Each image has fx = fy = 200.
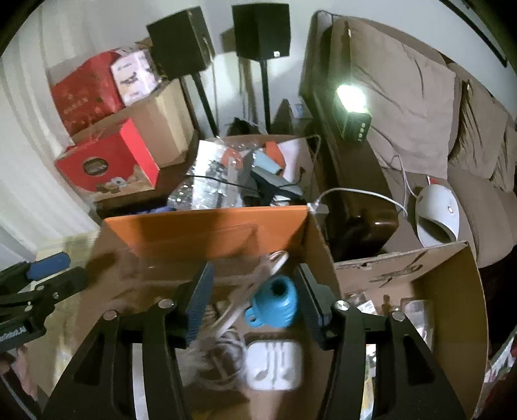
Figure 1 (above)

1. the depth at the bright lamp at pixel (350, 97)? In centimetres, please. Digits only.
36.0
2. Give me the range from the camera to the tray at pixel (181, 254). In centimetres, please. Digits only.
23.8
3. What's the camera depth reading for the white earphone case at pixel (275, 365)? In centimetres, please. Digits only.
16.0
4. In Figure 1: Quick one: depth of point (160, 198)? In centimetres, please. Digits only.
58.1
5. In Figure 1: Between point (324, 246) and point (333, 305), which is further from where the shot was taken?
point (324, 246)
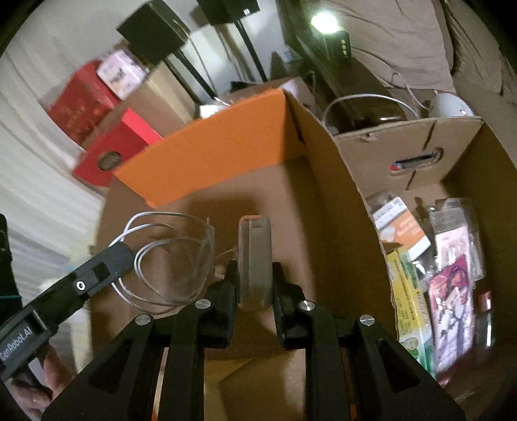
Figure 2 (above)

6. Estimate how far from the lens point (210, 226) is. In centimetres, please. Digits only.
22.5
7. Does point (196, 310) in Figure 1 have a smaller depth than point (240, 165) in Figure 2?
Yes.
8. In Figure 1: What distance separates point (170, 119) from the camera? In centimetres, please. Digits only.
52.5
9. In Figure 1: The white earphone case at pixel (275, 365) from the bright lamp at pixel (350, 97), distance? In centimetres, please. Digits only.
51.2
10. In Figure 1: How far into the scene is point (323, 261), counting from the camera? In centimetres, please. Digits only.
15.9
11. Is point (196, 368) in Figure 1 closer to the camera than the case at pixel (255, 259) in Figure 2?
No.
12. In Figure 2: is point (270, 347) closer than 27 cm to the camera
Yes.
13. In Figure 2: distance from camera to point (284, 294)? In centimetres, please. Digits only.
8.8
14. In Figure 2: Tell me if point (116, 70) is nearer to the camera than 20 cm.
No.
